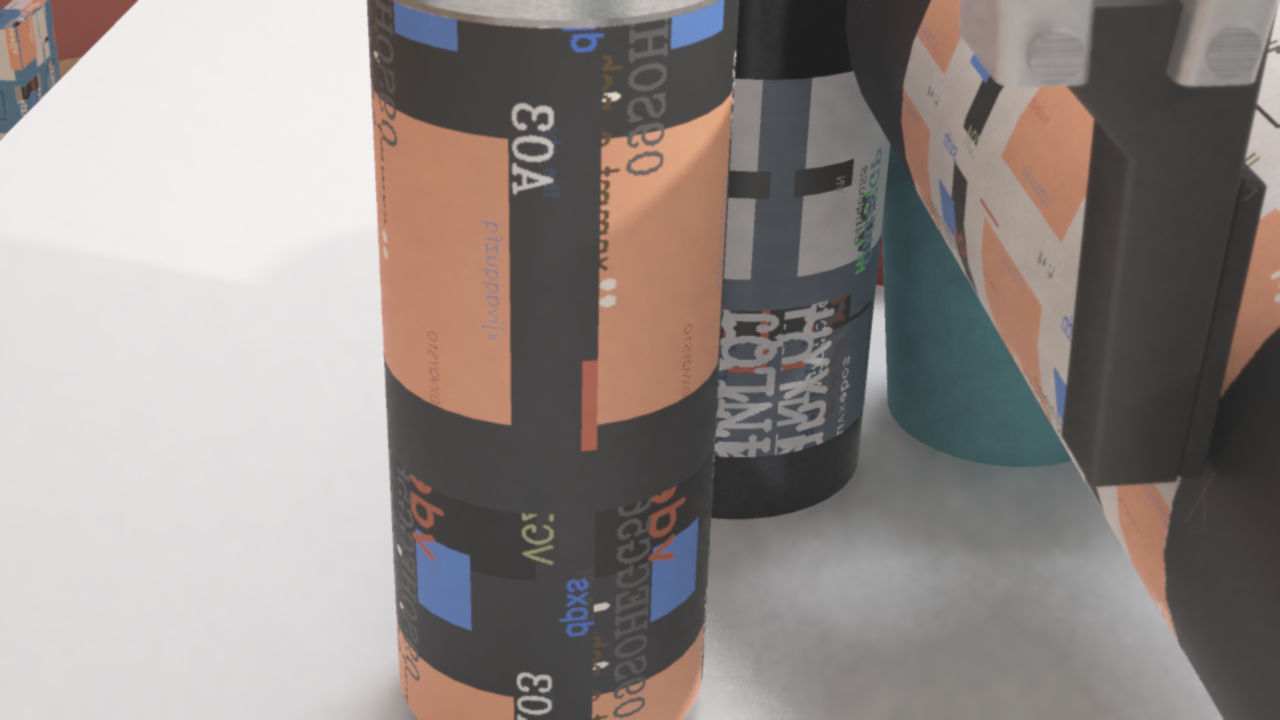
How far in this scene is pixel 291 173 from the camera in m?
0.518

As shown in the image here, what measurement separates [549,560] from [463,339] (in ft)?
0.126

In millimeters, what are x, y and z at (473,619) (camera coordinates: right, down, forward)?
(-26, 41, 277)

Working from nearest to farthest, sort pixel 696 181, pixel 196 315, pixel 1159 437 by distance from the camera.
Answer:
pixel 1159 437 → pixel 696 181 → pixel 196 315

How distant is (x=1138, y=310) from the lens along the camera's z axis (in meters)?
0.161

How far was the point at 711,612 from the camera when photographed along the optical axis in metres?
0.335

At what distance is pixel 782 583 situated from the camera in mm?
343

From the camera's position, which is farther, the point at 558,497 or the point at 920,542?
the point at 920,542

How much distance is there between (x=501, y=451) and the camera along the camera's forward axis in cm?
26.0

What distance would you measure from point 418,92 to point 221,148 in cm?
31.0

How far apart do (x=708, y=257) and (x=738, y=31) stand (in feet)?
0.227

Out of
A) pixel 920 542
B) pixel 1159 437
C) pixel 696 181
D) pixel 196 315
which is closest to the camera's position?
pixel 1159 437

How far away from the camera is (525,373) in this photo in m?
0.254

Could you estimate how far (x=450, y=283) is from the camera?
251mm

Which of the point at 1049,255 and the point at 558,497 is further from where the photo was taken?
the point at 558,497

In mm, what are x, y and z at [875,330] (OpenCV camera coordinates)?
(58, -7, 439)

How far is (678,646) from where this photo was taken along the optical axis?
0.952 ft

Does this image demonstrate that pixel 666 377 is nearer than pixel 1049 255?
No

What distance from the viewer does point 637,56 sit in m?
0.234

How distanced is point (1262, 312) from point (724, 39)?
96 mm

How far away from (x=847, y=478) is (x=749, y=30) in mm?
107

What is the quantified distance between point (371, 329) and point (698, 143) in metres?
0.200

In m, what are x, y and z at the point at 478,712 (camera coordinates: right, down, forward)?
(-0.026, 0.057, 0.286)
